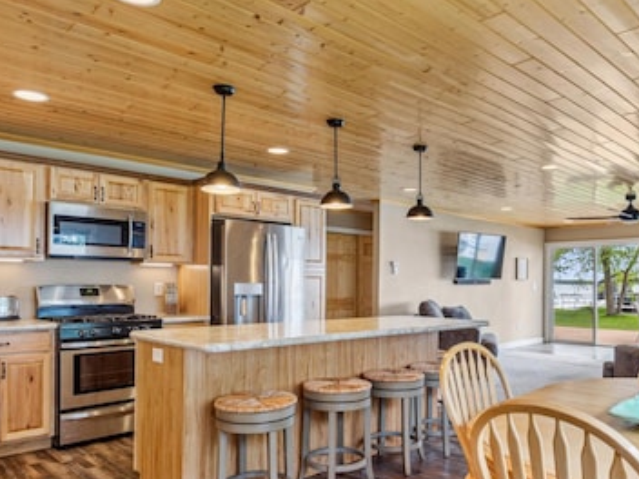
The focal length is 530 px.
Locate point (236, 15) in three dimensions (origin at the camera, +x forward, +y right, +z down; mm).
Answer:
(2455, -344, -964)

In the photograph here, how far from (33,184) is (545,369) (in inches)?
261

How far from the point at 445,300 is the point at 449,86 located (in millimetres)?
5798

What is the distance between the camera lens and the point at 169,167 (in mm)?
5462

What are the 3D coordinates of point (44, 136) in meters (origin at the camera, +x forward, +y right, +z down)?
(4.65, -2.20, -0.81)

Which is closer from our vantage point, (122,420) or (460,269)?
(122,420)

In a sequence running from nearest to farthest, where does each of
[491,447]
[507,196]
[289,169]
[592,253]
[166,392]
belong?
[491,447] < [166,392] < [289,169] < [507,196] < [592,253]

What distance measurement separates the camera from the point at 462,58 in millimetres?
2753

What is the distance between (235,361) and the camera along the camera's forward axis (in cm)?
318

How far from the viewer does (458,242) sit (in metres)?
8.40

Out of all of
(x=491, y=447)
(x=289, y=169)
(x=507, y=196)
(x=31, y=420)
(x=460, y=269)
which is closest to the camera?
(x=491, y=447)

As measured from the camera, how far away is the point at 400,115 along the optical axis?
12.1 feet

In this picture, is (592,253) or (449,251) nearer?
(449,251)

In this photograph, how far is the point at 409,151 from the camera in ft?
15.2

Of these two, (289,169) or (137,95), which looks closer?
(137,95)

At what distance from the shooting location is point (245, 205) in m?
5.38

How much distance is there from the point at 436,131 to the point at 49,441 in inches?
147

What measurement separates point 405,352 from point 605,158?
8.52ft

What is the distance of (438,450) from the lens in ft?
12.9

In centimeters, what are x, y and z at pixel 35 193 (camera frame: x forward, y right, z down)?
(446, -219, -34)

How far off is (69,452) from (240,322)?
5.59ft

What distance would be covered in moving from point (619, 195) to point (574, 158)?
240cm

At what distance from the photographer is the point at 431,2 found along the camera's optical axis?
2.24 meters
